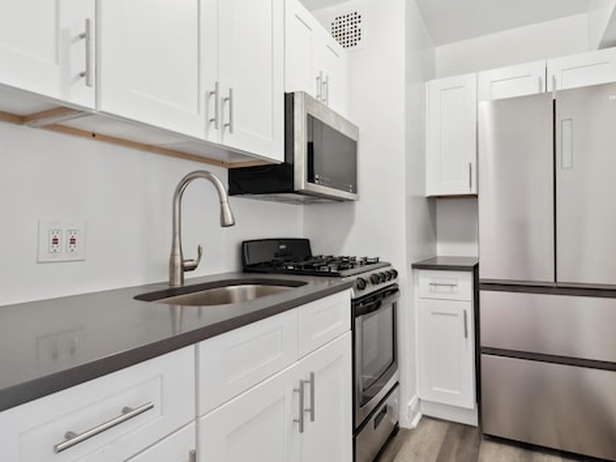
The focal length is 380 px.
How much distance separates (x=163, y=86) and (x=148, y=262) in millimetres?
681

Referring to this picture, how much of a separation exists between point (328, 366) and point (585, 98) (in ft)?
5.86

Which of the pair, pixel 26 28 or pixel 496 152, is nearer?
pixel 26 28

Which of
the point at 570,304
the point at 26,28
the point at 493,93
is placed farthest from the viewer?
the point at 493,93

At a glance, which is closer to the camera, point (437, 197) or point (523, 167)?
point (523, 167)

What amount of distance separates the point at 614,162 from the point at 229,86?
1794 millimetres

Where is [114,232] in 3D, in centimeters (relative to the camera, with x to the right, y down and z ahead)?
(-68, 1, 145)

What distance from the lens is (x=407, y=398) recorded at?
7.21 feet

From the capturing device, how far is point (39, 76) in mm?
934

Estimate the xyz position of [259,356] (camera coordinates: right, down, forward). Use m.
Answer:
(-0.14, 0.36, 1.12)

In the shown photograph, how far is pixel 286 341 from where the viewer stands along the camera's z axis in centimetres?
124

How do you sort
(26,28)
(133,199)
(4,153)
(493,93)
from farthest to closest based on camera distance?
1. (493,93)
2. (133,199)
3. (4,153)
4. (26,28)

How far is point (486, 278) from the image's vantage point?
1996mm

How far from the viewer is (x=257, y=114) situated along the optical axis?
162 centimetres

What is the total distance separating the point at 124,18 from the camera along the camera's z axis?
43.4 inches

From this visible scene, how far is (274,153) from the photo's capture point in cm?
172

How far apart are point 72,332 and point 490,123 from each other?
6.71ft

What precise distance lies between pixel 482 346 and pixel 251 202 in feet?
4.90

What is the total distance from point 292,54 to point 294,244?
3.53 feet

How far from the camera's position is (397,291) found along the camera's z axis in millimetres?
2141

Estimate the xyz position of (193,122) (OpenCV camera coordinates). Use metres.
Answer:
(-0.38, -0.37, 1.34)

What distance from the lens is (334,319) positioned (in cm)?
153

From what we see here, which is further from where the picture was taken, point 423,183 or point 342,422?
point 423,183
